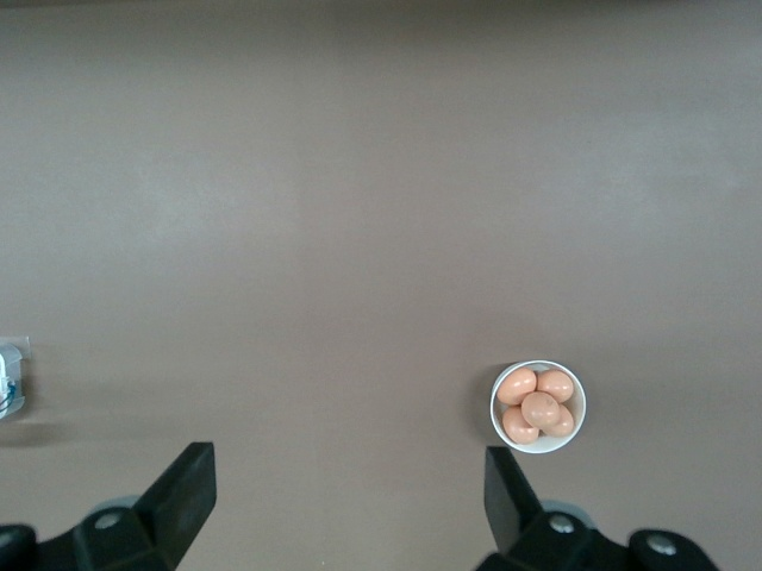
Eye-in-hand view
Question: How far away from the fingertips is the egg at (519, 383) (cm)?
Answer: 45 centimetres

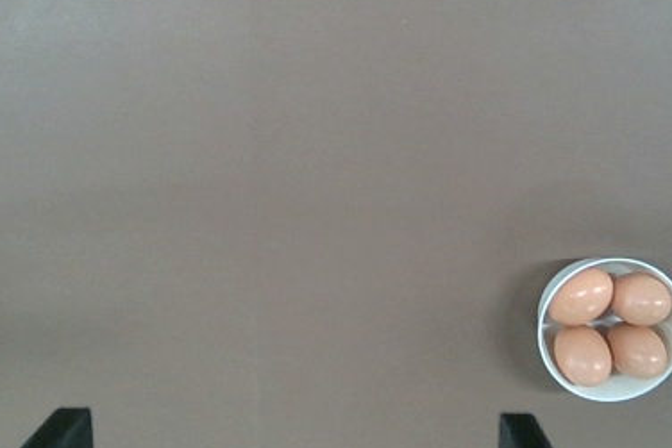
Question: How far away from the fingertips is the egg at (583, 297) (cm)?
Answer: 43 centimetres

